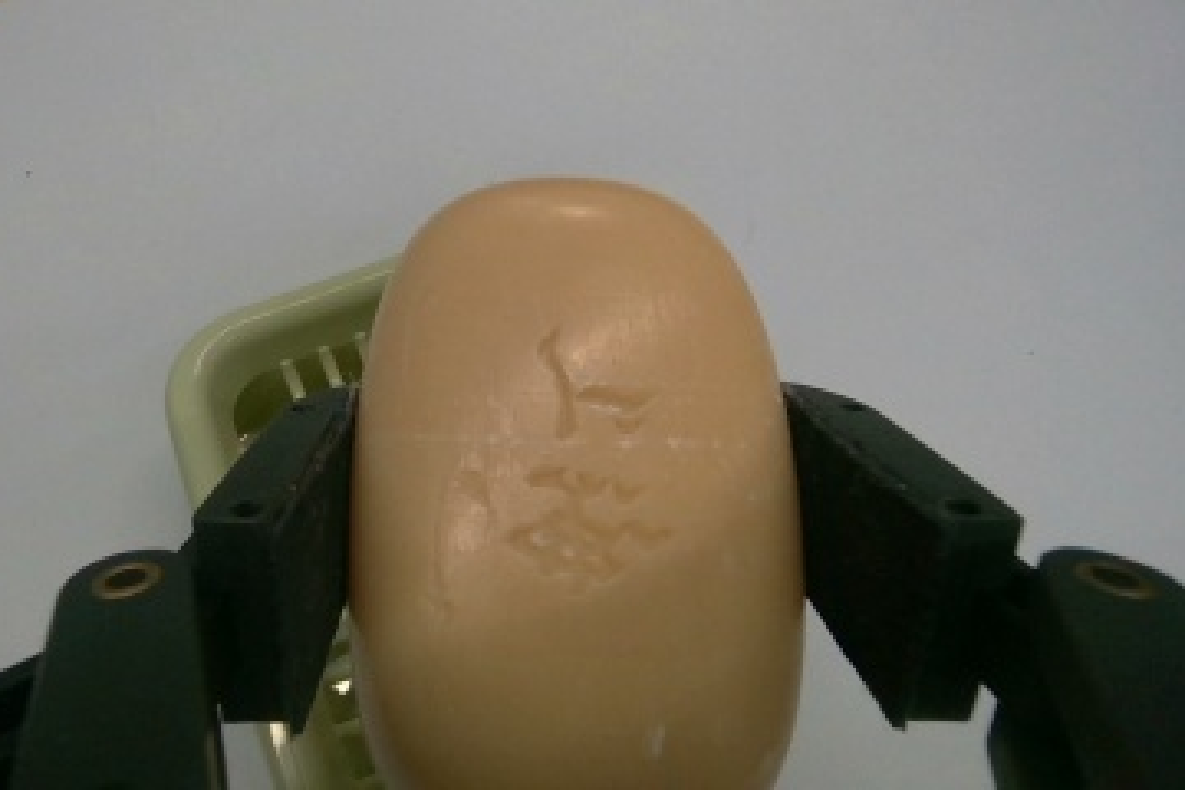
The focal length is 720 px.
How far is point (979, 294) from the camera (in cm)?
19.7
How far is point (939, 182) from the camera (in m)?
0.218
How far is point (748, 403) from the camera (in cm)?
8.4
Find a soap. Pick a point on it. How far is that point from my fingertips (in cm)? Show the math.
Where the fingertips would meet: at (558, 436), depth ≈ 11.2 cm
Soap: at (577, 561), depth ≈ 7.4 cm
Ahead = object depth - fingertip depth = 7.4 - 11.2 = -3.8 cm
Right of the fingertips ≈ -0.2 cm
Down from the fingertips ≈ 1.1 cm
Total distance = √(ahead² + right² + down²) = √((-3.8)² + (-0.2)² + 1.1²) = 4.0 cm
